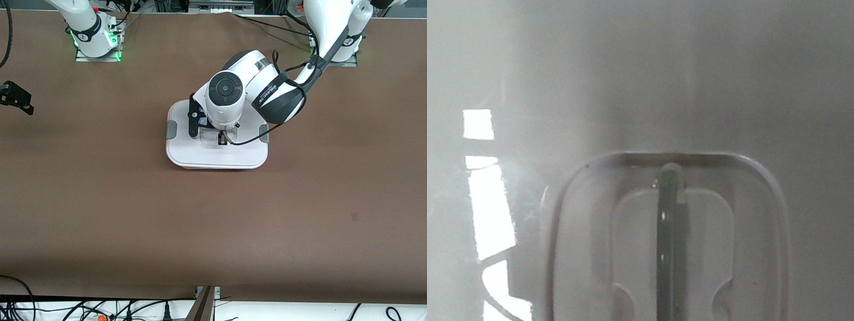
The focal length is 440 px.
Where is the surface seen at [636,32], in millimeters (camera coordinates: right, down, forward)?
(-1, -51, 184)

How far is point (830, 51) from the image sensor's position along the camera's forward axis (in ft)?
0.61

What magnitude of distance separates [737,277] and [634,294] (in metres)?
0.05

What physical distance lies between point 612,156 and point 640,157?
1.1 cm

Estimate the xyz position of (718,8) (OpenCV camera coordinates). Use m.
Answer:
(0.032, -0.062, 0.184)

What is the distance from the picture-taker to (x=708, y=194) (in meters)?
0.19

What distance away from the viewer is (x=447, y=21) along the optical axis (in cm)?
18.2

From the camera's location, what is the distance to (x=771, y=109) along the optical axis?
0.610 feet

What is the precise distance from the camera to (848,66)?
0.617ft

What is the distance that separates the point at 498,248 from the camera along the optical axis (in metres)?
0.18

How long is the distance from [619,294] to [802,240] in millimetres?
83

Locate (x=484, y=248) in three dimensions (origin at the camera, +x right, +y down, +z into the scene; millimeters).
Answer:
(-62, 36, 183)

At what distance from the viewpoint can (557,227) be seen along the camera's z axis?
183 millimetres

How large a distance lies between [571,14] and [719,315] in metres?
0.14

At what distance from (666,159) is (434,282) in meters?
0.10

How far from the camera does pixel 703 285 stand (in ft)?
0.61

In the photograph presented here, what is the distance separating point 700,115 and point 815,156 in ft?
0.18

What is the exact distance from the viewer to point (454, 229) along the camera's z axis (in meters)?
0.18
